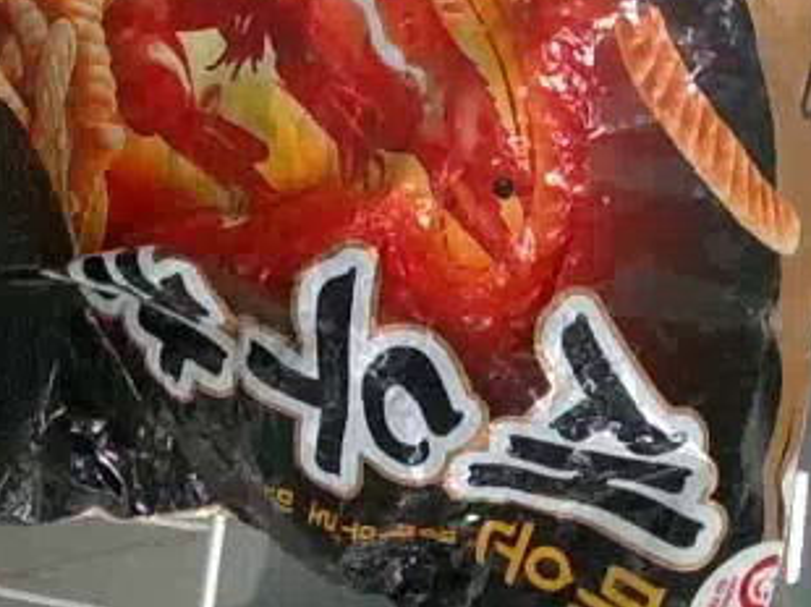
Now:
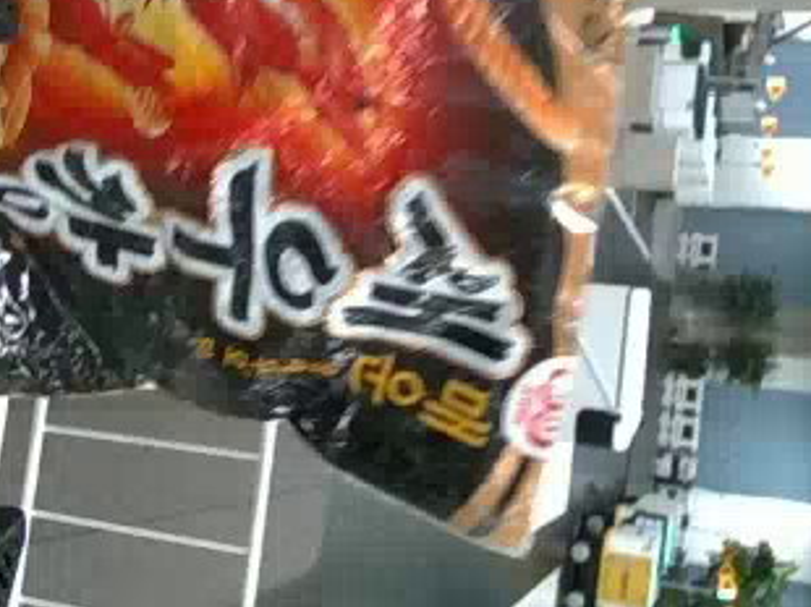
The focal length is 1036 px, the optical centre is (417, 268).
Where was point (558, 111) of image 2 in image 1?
moved
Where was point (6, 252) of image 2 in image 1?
moved
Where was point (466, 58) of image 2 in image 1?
moved
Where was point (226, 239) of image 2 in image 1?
moved
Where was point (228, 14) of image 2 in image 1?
moved
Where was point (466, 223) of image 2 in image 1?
moved
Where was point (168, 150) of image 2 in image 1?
moved
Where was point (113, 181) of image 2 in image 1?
moved
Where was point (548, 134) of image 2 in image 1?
moved
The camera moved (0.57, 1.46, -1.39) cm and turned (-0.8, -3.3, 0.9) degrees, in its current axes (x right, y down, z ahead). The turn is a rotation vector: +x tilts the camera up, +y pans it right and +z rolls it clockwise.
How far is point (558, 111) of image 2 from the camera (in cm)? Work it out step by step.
Match in image 1: it moved, so can't triangulate
Estimated depth ≈ 24.6 cm
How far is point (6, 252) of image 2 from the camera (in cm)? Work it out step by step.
Match in image 1: it moved, so can't triangulate
Estimated depth ≈ 24.9 cm
